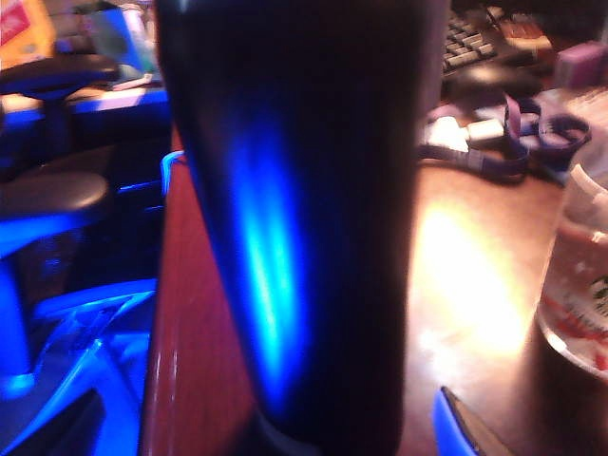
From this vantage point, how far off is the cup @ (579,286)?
About 0.193 meters
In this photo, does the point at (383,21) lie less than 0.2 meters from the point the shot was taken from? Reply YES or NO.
YES
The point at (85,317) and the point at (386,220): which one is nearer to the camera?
The point at (386,220)
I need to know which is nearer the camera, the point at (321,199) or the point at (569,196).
The point at (321,199)
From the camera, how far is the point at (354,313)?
About 0.127 meters
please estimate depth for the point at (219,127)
About 0.097 meters
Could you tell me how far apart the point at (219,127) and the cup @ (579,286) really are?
About 0.177 meters
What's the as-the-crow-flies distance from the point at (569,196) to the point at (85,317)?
About 0.718 meters
